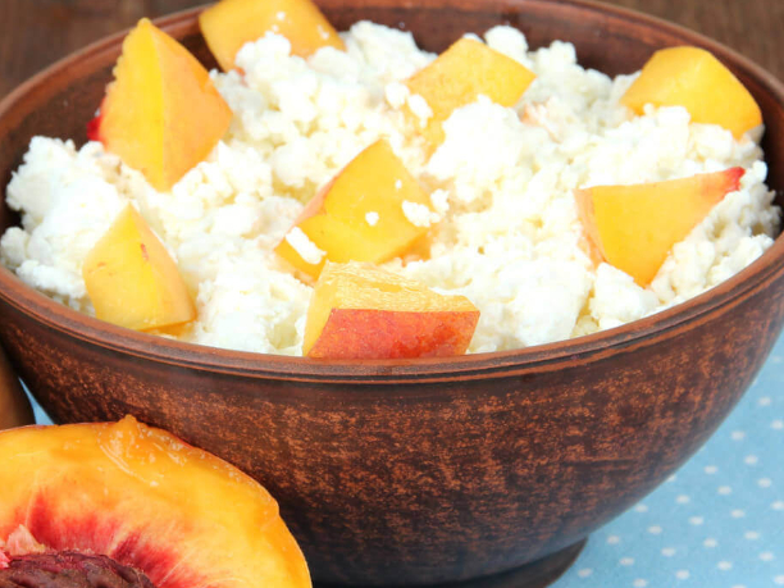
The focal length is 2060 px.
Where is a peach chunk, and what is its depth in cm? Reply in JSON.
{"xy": [384, 317], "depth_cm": 30.3}
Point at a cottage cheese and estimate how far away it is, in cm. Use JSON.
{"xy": [460, 178], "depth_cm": 34.9}
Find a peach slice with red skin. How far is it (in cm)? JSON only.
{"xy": [647, 218], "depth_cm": 33.2}
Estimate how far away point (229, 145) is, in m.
0.37
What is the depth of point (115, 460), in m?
0.32
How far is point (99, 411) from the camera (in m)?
0.33
